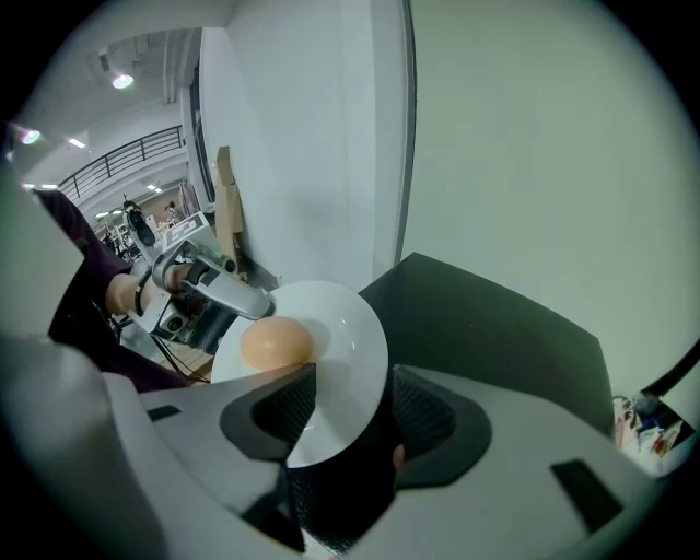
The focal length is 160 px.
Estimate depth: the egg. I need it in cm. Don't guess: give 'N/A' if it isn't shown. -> about 9.2cm
